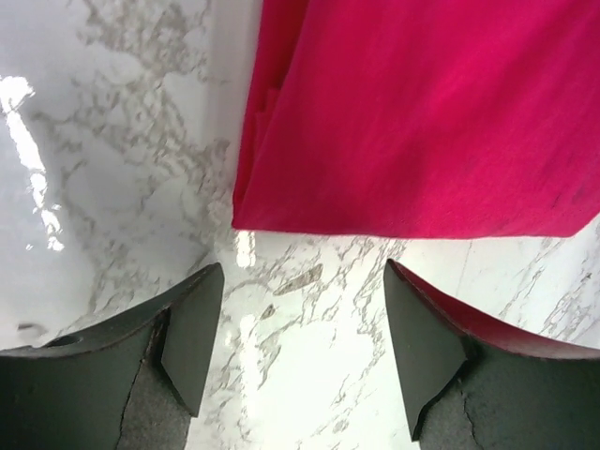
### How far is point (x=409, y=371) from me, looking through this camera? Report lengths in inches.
Roughly 4.5 in.

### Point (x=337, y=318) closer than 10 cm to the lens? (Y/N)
N.

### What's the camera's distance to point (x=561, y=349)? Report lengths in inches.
Roughly 2.6 in.

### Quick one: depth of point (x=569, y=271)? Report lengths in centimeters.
Roughly 29.5 cm.

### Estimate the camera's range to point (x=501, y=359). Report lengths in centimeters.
Roughly 6.1 cm.

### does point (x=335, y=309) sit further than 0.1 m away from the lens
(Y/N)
Y.

